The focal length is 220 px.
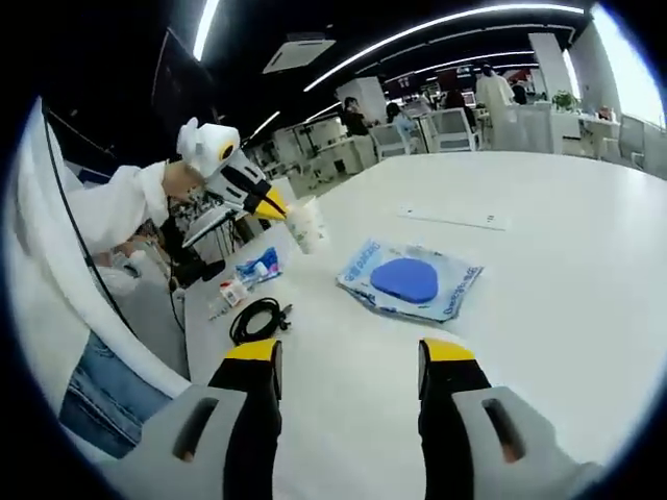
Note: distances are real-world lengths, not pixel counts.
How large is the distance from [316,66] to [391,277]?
15.805 feet

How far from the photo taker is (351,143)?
4044 millimetres

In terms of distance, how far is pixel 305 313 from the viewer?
346 mm

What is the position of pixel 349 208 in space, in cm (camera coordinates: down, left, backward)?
(-10.8, -1.5, -67.8)

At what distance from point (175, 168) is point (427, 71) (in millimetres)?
5884

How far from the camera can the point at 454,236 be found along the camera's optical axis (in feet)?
1.206

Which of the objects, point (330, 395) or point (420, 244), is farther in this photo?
point (420, 244)

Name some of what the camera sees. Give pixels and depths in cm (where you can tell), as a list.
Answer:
- paper cup (306, 226): 33.7 cm
- table (542, 271)

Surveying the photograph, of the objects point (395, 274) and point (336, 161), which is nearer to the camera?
point (395, 274)

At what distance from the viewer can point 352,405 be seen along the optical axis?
0.187 meters

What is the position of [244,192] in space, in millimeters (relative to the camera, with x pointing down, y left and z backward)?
(-76, 147, -294)

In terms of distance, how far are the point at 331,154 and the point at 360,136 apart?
146.3cm

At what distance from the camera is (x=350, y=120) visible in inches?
131.62

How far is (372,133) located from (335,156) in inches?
79.59

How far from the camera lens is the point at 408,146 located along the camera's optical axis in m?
2.696

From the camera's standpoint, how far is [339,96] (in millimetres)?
4829

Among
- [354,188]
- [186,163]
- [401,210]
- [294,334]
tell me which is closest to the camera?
[186,163]

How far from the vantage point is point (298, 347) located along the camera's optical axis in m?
0.285
